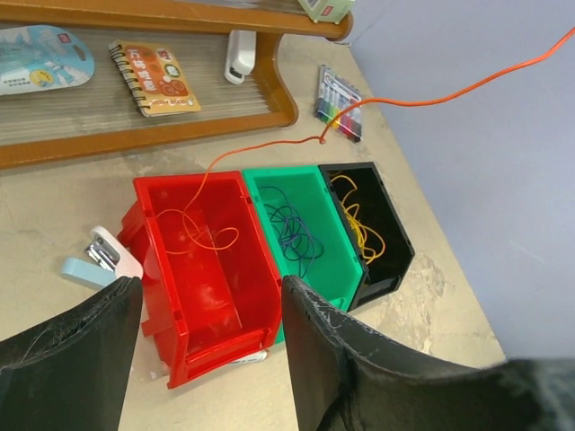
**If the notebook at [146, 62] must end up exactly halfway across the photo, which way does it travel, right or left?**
right

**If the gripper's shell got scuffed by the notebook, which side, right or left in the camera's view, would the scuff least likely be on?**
right

